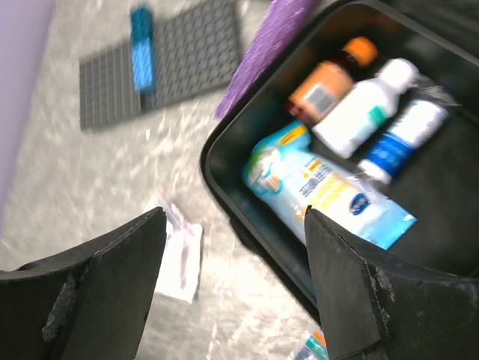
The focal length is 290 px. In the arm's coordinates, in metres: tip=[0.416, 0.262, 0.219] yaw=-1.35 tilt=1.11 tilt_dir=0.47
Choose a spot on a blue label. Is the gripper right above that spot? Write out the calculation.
Blue label: at (400, 142)
Spot straight below the gripper: (321, 223)
Offset right in the picture: about 0.082 m
Offset up in the picture: about 0.071 m
Picture right, in the arm's axes = (cos(yaw), sin(yaw)) = (cos(-1.35), sin(-1.35)) = (0.219, -0.976)
Picture up, in the arm's axes = (-sin(yaw), cos(yaw)) = (0.976, 0.219)
Move = offset right * picture right + offset up * picture up = 0.082 * (0.219, -0.976) + 0.071 * (0.976, 0.219) = (0.087, -0.064) m
Goal = tip + move = (0.416, 0.262) + (0.087, -0.064) = (0.503, 0.198) m
Distance to move = sqrt(0.087^2 + (-0.064)^2) = 0.108 m
Lined up (within 0.02 m)? 0.108 >= 0.02, so no
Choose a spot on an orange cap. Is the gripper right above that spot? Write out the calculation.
Orange cap: at (362, 50)
Spot straight below the gripper: (321, 223)
Offset right in the picture: about 0.056 m
Offset up in the picture: about 0.168 m
Picture right, in the arm's axes = (cos(yaw), sin(yaw)) = (cos(-1.35), sin(-1.35)) = (0.219, -0.976)
Picture up, in the arm's axes = (-sin(yaw), cos(yaw)) = (0.976, 0.219)
Move = offset right * picture right + offset up * picture up = 0.056 * (0.219, -0.976) + 0.168 * (0.976, 0.219) = (0.176, -0.018) m
Goal = tip + move = (0.416, 0.262) + (0.176, -0.018) = (0.592, 0.244) m
Distance to move = sqrt(0.176^2 + (-0.018)^2) = 0.177 m
Lined up (within 0.02 m)? 0.177 >= 0.02, so no
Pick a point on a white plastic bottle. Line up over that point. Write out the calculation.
White plastic bottle: at (361, 113)
Spot straight below the gripper: (321, 223)
Offset right in the picture: about 0.051 m
Offset up in the picture: about 0.100 m
Picture right, in the arm's axes = (cos(yaw), sin(yaw)) = (cos(-1.35), sin(-1.35)) = (0.219, -0.976)
Picture up, in the arm's axes = (-sin(yaw), cos(yaw)) = (0.976, 0.219)
Move = offset right * picture right + offset up * picture up = 0.051 * (0.219, -0.976) + 0.100 * (0.976, 0.219) = (0.109, -0.028) m
Goal = tip + move = (0.416, 0.262) + (0.109, -0.028) = (0.525, 0.234) m
Distance to move = sqrt(0.109^2 + (-0.028)^2) = 0.113 m
Lined up already (within 0.02 m)? 0.113 >= 0.02, so no
